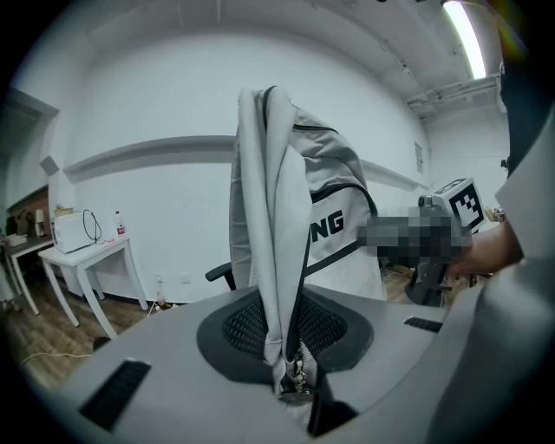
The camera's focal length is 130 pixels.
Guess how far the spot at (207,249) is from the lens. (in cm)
93.8
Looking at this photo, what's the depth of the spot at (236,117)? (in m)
0.732
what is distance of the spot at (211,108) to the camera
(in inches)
26.4
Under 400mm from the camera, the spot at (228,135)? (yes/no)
no
